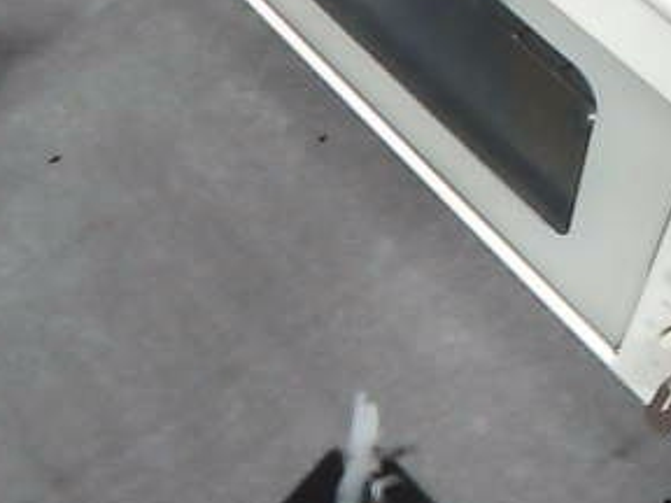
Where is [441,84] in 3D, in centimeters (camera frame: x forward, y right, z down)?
(37.7, 3.8, -6.0)

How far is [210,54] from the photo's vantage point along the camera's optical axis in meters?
0.509

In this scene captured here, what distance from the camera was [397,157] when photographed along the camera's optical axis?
474 millimetres

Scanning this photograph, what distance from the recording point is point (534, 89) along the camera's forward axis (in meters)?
0.321

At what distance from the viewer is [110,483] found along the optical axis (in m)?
0.406

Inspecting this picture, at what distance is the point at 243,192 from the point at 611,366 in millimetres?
179

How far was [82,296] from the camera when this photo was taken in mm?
447

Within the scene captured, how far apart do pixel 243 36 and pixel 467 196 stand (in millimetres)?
164

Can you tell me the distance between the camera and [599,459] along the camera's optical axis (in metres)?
0.399

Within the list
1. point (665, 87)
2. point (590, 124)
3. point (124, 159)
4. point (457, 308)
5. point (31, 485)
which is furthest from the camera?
point (124, 159)

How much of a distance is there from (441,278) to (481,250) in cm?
2.2

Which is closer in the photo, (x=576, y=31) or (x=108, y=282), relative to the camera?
(x=576, y=31)

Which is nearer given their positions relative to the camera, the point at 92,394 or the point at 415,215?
the point at 92,394

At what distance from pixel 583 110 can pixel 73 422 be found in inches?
9.35

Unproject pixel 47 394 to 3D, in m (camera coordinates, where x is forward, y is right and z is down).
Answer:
(0.425, -0.116, 0.058)

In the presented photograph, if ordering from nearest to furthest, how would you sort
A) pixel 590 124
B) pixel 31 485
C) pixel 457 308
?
pixel 590 124
pixel 31 485
pixel 457 308

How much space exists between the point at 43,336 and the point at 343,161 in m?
0.150

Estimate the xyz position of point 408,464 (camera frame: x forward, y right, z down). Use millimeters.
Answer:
(403, 28, 82)

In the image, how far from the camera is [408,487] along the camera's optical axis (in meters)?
0.118

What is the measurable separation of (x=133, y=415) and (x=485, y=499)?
14.2 cm

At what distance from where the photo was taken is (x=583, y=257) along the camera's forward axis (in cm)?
36.0

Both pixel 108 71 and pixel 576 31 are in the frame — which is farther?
pixel 108 71

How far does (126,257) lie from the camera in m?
0.455
